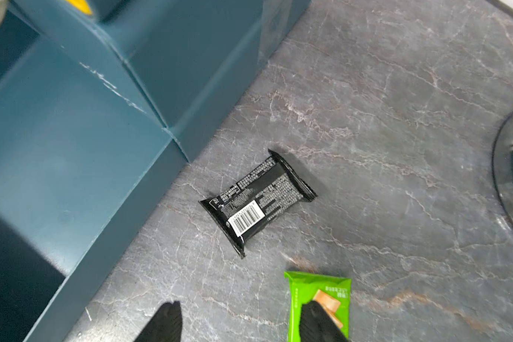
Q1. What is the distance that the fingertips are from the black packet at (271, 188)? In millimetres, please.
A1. 114 mm

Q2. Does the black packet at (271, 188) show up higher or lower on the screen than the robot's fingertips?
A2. higher

